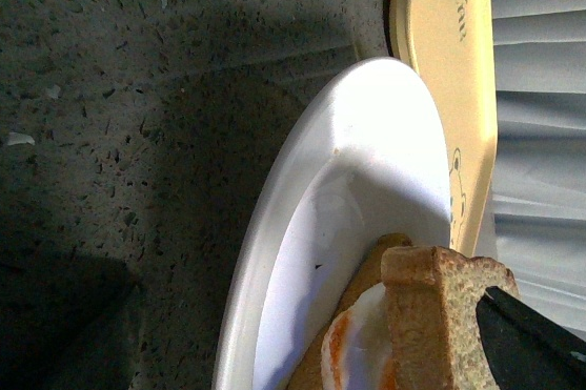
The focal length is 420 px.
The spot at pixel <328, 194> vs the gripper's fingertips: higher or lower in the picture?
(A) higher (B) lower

(A)

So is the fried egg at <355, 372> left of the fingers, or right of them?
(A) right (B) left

(A)

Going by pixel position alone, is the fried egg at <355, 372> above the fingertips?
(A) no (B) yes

(A)

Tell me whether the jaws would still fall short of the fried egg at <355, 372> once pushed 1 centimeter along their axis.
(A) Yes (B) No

(A)

